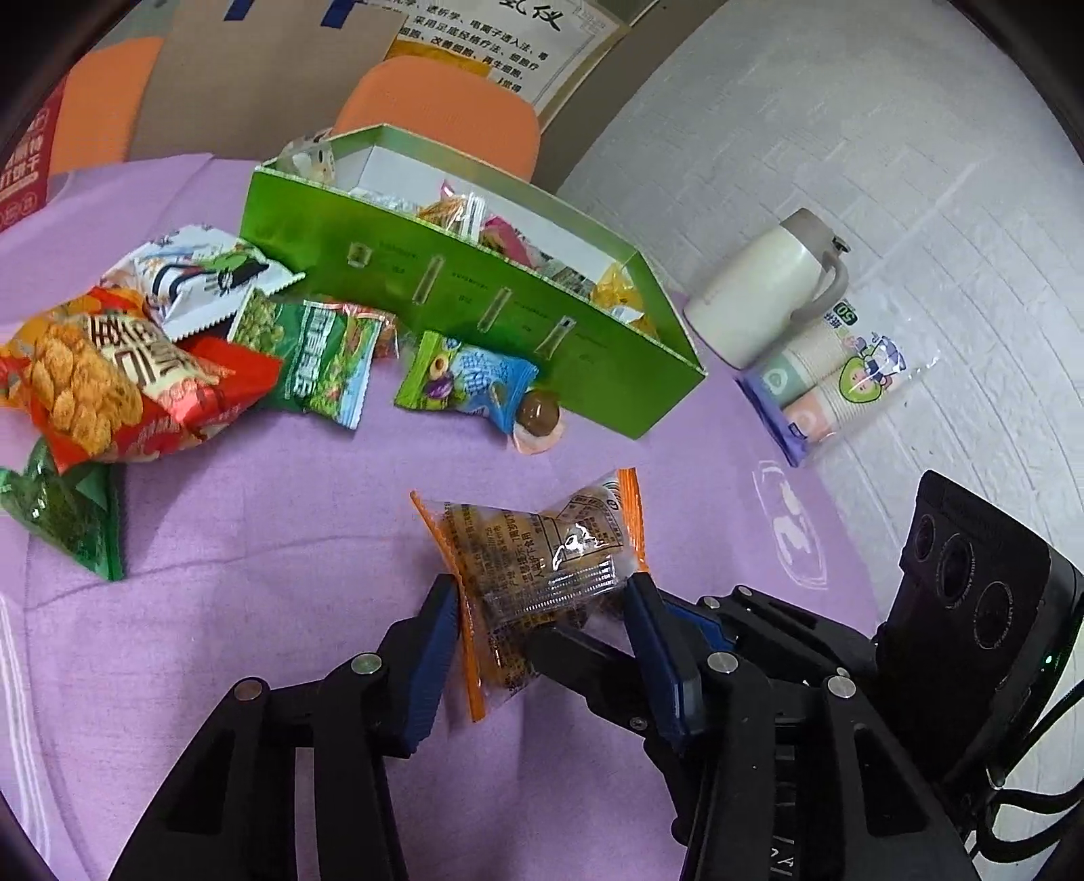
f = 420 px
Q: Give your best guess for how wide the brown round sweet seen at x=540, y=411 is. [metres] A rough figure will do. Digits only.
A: 0.02
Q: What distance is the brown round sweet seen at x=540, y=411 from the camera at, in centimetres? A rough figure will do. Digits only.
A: 22
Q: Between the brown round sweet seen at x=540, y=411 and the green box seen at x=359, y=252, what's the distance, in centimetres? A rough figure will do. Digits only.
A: 13
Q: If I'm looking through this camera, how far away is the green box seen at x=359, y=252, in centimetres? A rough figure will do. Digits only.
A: 17
